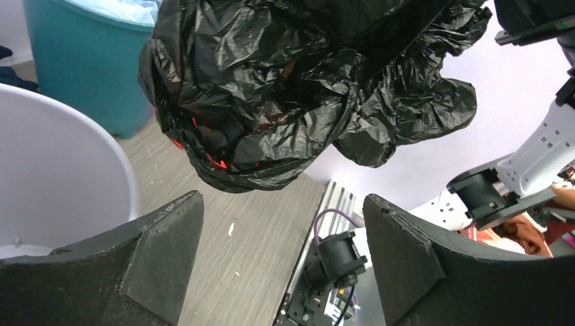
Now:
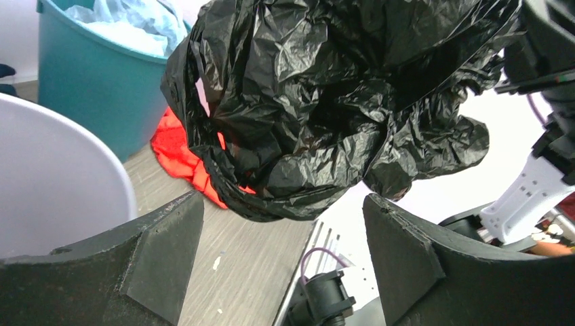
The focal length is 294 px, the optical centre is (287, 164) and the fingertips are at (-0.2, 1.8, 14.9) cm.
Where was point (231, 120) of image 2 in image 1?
[192, 107]
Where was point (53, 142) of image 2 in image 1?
[51, 128]
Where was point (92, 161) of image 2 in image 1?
[91, 144]
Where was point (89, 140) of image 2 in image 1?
[85, 123]
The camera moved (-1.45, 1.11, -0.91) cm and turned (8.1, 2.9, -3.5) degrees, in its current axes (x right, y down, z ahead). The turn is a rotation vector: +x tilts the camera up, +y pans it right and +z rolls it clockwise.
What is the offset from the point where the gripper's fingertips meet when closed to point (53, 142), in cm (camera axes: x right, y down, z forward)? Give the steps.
Match in image 1: (51, 128)
Lens distortion: small
With the camera's turn undone = (51, 128) rotated by (-8.1, -2.9, 3.5) degrees = (30, 154)
Shift in x = 30 - 53 = -23 px
Pixels from centre = 30 - 287 = -257 px
Depth = (focal length * move right - pixels from centre * move ahead) / shift = (294 * (-1.45) - (-257) * (-0.91)) / (-23) = (-426.3 - 233.87) / (-23) = -660.17 / (-23) = 28.7 cm
Right of the camera ≈ -23.1 cm
Down from the camera ≈ -2.2 cm
Offset = (right, down, depth) - fingertips = (-23.1, -2.2, 28.7) - (-0.2, 1.8, 14.9) = (-22.9, -4.0, 13.8) cm
Between the fingers? no
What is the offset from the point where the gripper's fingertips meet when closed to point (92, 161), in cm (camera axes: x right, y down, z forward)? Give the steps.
Match in image 1: (91, 144)
Lens distortion: small
With the camera's turn undone = (91, 144) rotated by (-8.1, -2.9, 3.5) degrees = (70, 173)
Shift in x = 70 - 92 = -22 px
Pixels from centre = 70 - 287 = -217 px
Depth = (focal length * move right - pixels from centre * move ahead) / shift = (294 * (-1.45) - (-217) * (-0.91)) / (-22) = (-426.3 - 197.47) / (-22) = -623.77 / (-22) = 28.4 cm
Right of the camera ≈ -19.1 cm
Down from the camera ≈ -0.3 cm
Offset = (right, down, depth) - fingertips = (-19.1, -0.3, 28.4) - (-0.2, 1.8, 14.9) = (-18.9, -2.1, 13.5) cm
Between the fingers? no
